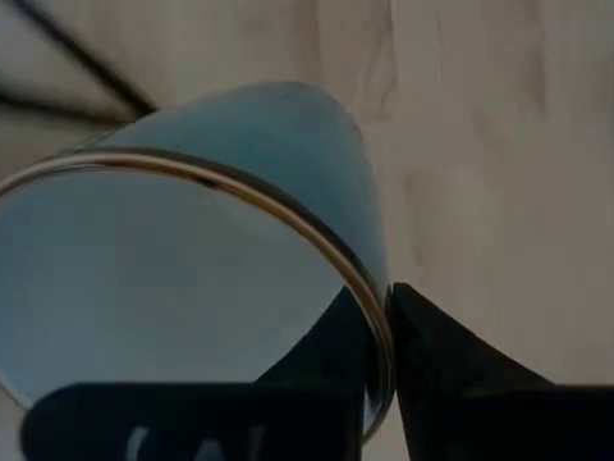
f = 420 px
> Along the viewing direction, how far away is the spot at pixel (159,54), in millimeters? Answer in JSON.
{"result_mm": 269}
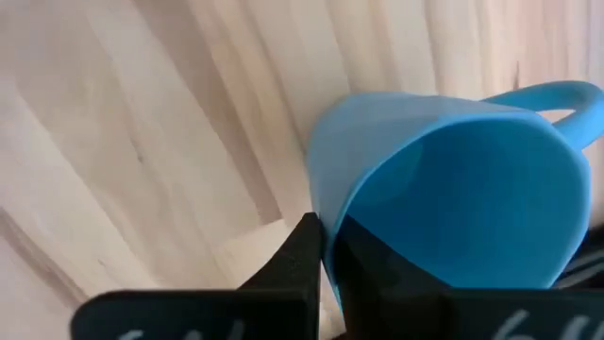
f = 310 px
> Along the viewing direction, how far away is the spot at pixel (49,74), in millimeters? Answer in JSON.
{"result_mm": 148}
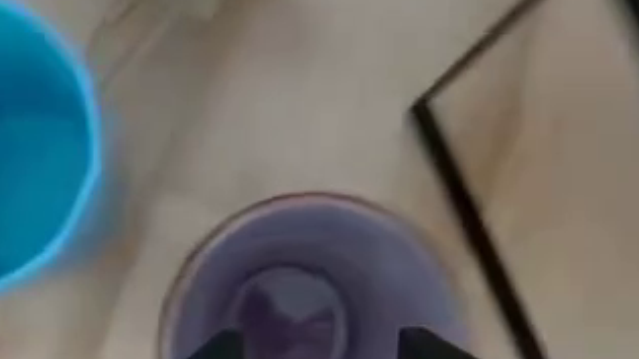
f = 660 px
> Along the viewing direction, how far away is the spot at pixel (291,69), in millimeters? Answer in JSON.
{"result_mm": 295}
